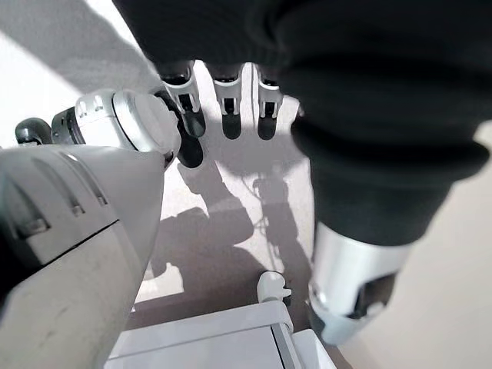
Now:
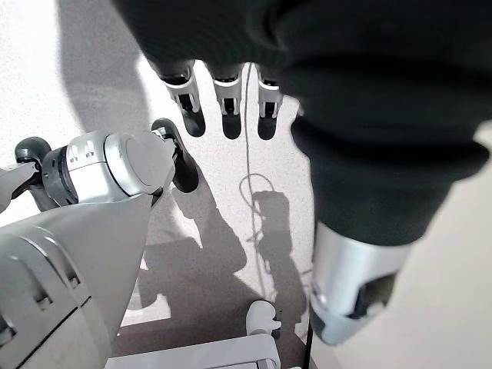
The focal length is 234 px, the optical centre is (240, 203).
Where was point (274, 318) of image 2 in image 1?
[284, 287]
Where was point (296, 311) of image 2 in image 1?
[304, 281]
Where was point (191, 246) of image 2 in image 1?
[199, 222]
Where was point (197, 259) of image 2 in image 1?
[206, 234]
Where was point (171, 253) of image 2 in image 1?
[180, 229]
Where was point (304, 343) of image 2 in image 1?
hidden
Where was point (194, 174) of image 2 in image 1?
[198, 148]
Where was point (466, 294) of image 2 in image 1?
[476, 242]
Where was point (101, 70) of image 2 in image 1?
[95, 43]
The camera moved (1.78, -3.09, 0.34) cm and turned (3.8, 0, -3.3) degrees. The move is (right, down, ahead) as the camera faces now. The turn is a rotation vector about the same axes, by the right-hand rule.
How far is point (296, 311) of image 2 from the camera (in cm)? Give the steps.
Match in image 1: (304, 281)
Lens distortion: small
With the camera's turn undone = (304, 281) rotated by (-3.8, 0, 3.3) degrees = (300, 302)
Parallax in y = 302 - 311 = -9 px, too small to triangulate
Depth ≈ 76.1 cm
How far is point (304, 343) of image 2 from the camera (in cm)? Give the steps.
Match in image 1: hidden, so can't triangulate
Depth ≈ 78.9 cm
